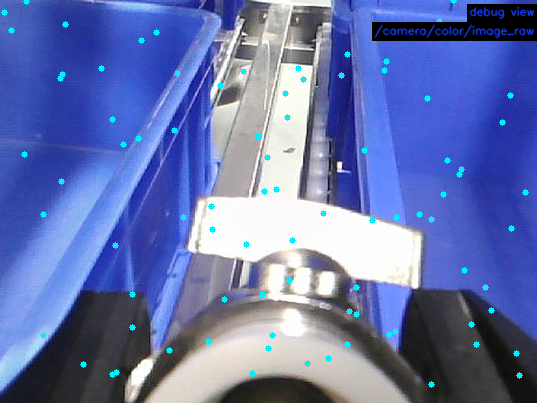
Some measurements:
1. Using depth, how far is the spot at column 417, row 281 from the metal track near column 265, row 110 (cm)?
About 55.4 cm.
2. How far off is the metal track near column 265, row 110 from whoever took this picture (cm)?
66.8 cm or so.
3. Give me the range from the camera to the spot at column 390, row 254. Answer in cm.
Roughly 12.9 cm.
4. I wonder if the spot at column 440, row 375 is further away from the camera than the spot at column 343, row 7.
No.
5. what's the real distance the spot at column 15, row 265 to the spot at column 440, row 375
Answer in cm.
About 44.5 cm.
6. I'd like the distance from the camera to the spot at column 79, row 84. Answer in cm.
Close to 55.6 cm.
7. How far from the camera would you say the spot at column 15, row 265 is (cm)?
Its depth is about 47.1 cm.
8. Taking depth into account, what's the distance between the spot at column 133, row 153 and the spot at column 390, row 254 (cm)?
About 21.1 cm.
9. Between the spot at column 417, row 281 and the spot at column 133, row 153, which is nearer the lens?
The spot at column 417, row 281.
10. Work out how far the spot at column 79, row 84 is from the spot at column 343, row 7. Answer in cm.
My estimate is 26.1 cm.
